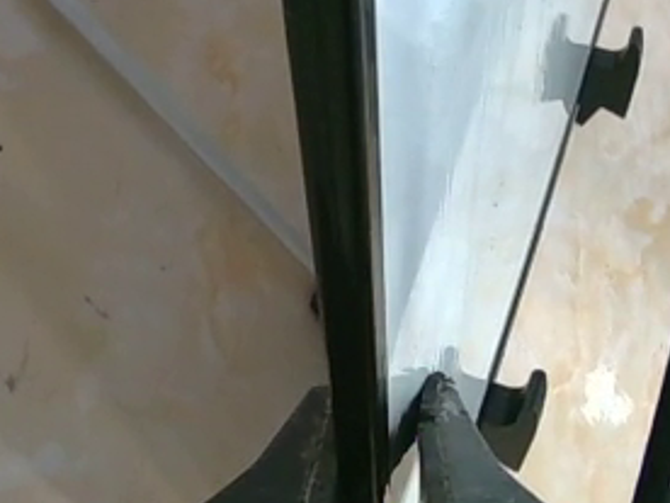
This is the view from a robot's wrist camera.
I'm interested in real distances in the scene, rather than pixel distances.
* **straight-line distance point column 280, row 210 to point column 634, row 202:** 19.6 centimeters
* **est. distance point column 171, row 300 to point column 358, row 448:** 9.9 centimeters
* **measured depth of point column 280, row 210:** 23.8 centimeters
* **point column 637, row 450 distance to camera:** 33.6 centimeters
